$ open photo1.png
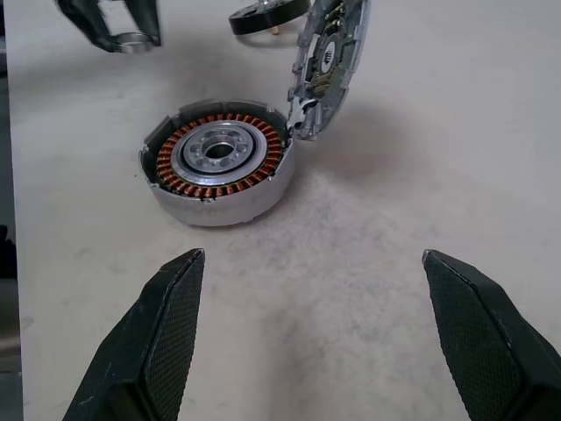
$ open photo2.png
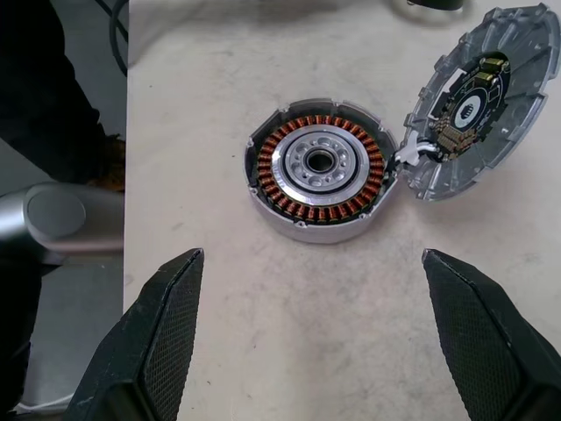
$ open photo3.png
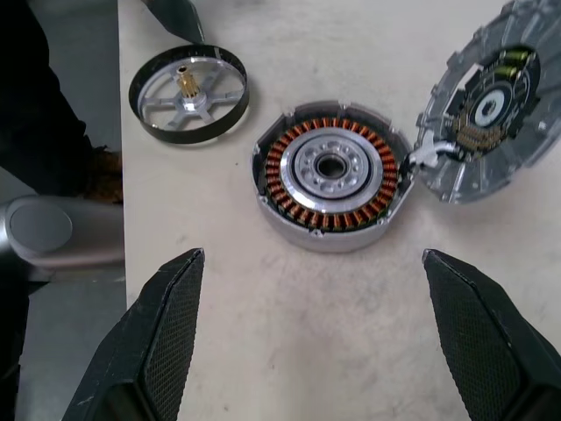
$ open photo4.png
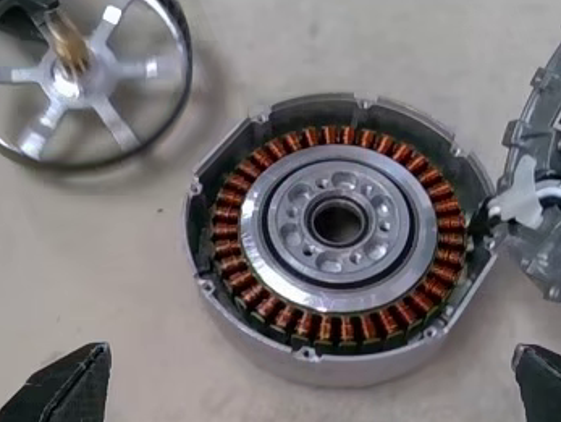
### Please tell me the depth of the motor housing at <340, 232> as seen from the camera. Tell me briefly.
Approximately 0.193 m.

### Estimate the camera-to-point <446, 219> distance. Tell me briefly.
0.194 m from the camera.

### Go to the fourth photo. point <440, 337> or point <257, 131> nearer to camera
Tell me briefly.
Point <440, 337> is the nearer one.

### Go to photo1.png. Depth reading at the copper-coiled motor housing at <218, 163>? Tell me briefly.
The copper-coiled motor housing at <218, 163> sits about 0.199 m away.

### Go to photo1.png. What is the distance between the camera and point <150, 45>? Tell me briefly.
That's 0.168 m.

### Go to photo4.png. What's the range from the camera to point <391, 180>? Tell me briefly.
Estimated at 0.200 m.

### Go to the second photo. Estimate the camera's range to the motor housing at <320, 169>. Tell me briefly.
Looks like 0.209 m.

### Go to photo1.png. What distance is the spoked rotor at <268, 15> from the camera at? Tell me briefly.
I'd say 0.309 m.

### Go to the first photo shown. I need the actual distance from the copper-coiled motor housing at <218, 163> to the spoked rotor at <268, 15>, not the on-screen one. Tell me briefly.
Best guess: 0.187 m.

